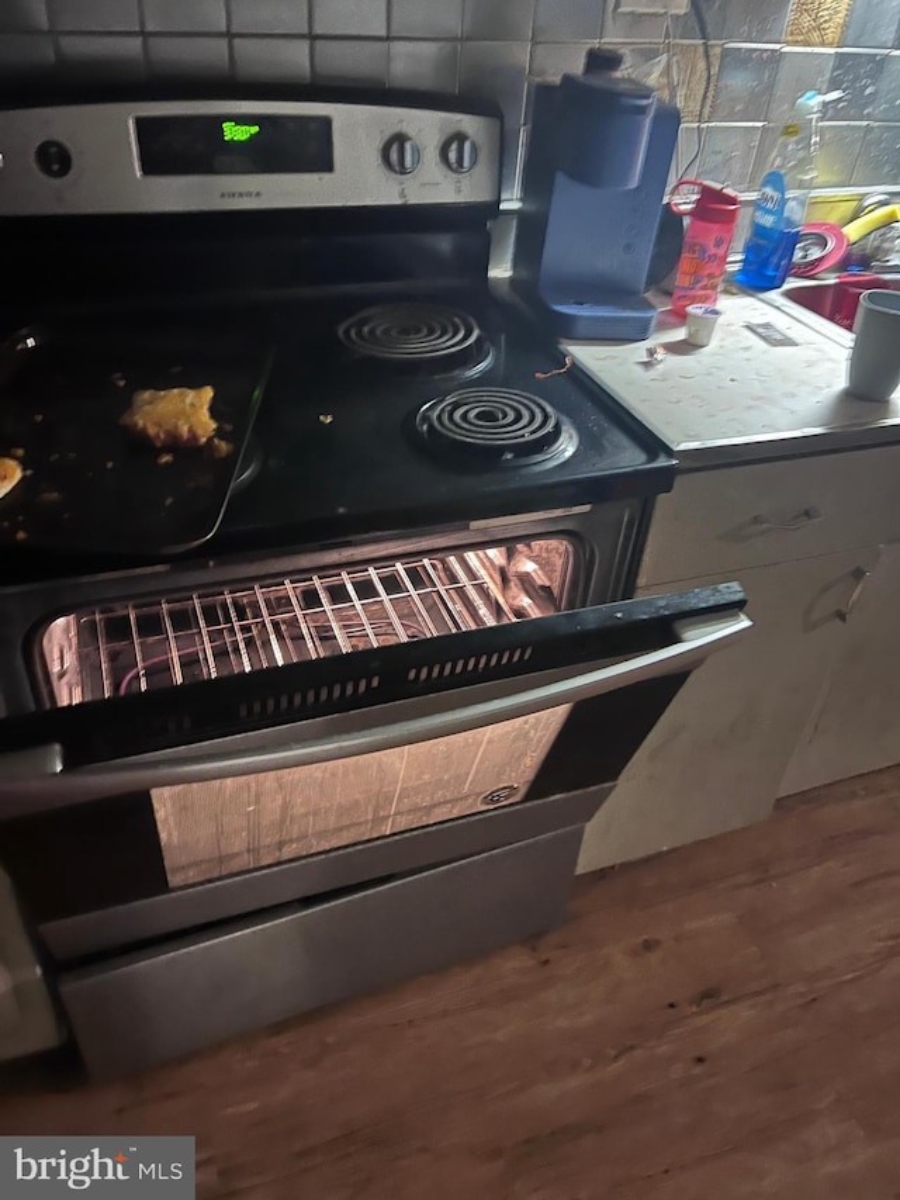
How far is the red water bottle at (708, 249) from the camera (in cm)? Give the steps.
Endpoints: (680, 181), (684, 318)
True size ≈ 20.1 cm
Size in the image = √((684 - 680)² + (318 - 181)²) = 137 px
Focal length ≈ 950 px
Distance from the camera = focal length · true size / size in the image = 950 · 20.1 / 137 = 139.4 cm
